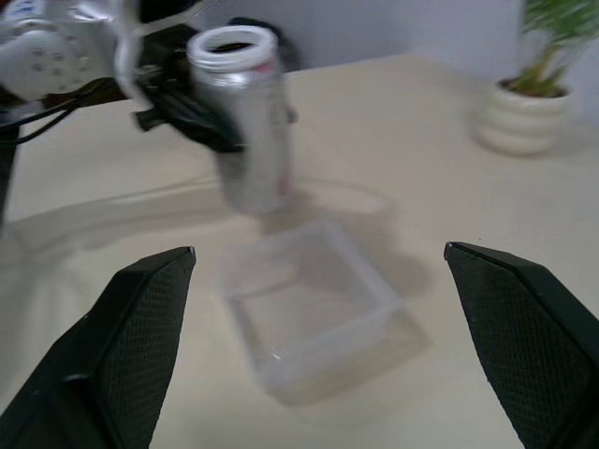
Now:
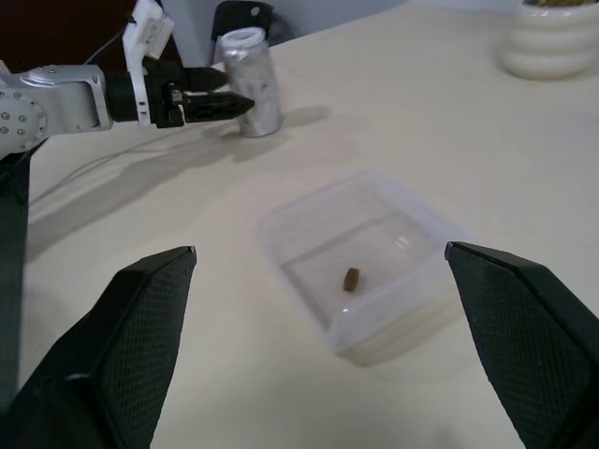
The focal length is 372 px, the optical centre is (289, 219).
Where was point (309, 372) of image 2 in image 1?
[238, 405]
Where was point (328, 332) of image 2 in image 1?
[263, 368]
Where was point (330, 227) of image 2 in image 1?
[286, 268]
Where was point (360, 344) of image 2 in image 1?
[290, 384]
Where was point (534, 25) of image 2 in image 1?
[504, 106]
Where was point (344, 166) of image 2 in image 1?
[312, 209]
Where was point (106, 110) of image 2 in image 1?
moved
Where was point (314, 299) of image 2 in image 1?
[257, 335]
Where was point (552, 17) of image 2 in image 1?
[518, 102]
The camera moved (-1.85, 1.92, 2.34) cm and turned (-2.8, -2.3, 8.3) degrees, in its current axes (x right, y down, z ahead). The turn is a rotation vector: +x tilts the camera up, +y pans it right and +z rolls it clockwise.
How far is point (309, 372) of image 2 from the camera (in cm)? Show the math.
Same point in image 1: (238, 405)
Lens distortion: small
Without the rotation = (238, 405) rotated by (2.8, 2.3, -8.3) degrees = (279, 386)
Disparity in x = 279 - 309 = -30 px
Pixels from centre = 279 - 289 = -10 px
Depth = (focal length × move right - pixels from centre × move ahead) / disparity = (372 × (-1.85) - (-10) × 2.34) / (-30) = (-688.2 - (-23.4)) / (-30) = -664.8 / (-30) = 22.2 cm
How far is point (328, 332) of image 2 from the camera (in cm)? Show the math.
Same point in image 1: (263, 368)
Lens distortion: small
Without the rotation = (263, 368) rotated by (2.8, 2.3, -8.3) degrees = (298, 348)
Disparity in x = 298 - 328 = -30 px
Pixels from centre = 298 - 289 = 9 px
Depth = (focal length × move right - pixels from centre × move ahead) / disparity = (372 × (-1.85) - 9 × 2.34) / (-30) = (-688.2 - 21.06) / (-30) = -709.26 / (-30) = 23.6 cm
